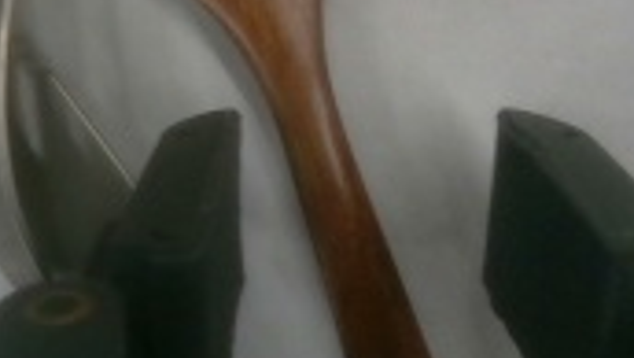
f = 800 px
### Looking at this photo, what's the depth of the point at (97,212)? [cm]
11.8 cm, roughly.

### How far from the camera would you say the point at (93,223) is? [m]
The point at (93,223) sits about 0.118 m away.

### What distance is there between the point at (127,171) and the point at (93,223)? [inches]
Around 0.4 in, point to point.

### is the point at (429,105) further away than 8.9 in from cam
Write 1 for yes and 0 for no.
0

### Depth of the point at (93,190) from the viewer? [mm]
Approximately 118 mm.

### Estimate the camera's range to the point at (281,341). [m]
Looks like 0.124 m.

